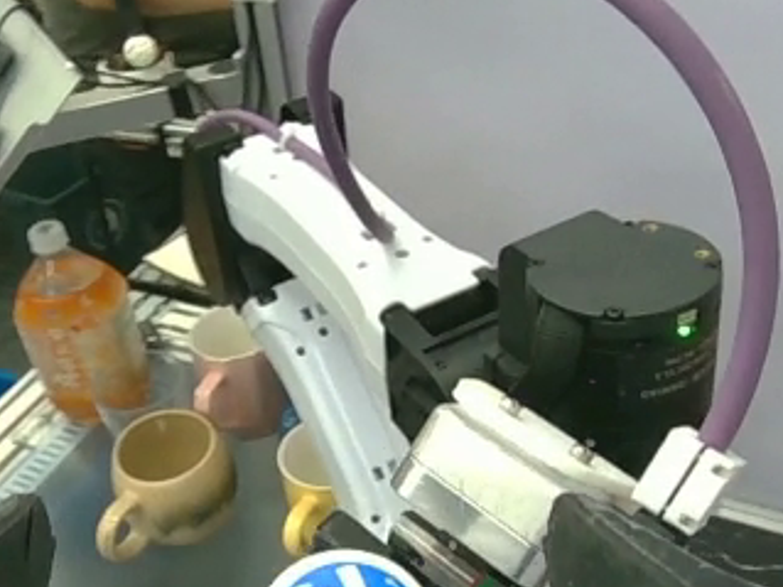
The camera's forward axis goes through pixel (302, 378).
Prompt: camera frame is x forward, y right, z up. where is the bottle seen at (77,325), in cm?
Response: (86.3, -20.1, 4.8)

